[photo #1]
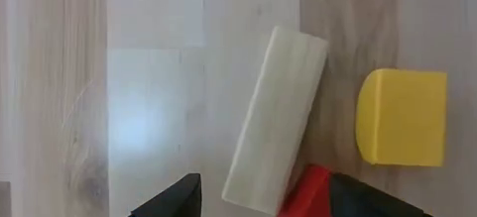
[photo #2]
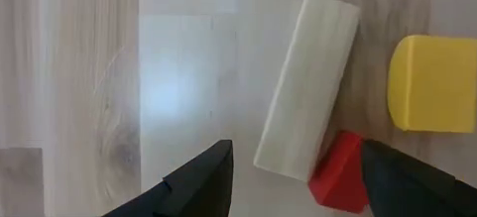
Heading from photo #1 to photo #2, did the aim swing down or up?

Down.

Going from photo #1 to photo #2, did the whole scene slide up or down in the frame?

Up.

